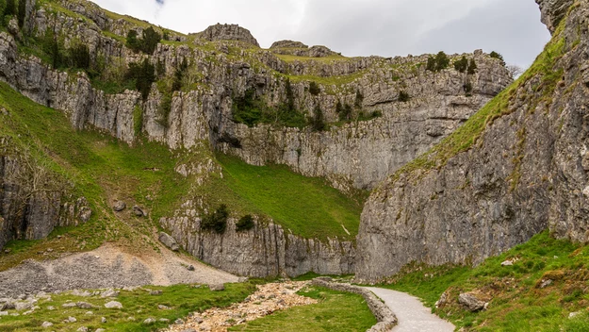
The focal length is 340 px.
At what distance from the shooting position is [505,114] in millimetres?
33219

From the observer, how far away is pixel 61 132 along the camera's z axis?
7444cm

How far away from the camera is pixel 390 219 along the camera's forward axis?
52.2 metres

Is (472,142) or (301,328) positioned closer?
(301,328)

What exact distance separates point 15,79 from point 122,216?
43016mm

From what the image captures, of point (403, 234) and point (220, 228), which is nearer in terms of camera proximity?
point (403, 234)

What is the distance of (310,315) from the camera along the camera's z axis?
27.9 meters

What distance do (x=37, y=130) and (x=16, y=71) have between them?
60.7 ft

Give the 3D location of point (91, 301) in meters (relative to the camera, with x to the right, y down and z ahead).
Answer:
(-18.31, 12.22, 30.62)

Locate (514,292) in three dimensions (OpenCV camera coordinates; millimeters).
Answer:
(11642, 6720, 17969)

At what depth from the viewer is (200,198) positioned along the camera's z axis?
7144 centimetres

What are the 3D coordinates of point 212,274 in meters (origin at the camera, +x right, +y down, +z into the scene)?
(-13.29, 17.64, 54.94)

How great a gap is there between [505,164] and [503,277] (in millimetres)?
14952

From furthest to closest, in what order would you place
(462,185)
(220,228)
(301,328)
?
(220,228), (462,185), (301,328)

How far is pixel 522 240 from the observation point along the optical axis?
2706cm

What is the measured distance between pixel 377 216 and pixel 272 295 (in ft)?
74.4

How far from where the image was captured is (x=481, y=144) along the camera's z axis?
36188 mm

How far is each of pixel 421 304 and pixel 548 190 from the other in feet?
42.1

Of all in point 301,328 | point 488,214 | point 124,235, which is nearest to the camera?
point 301,328

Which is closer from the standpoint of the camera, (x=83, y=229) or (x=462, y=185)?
(x=462, y=185)

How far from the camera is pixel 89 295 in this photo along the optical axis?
34.3 m

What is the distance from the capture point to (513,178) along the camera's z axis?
2991cm

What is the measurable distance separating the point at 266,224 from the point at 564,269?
5860 cm
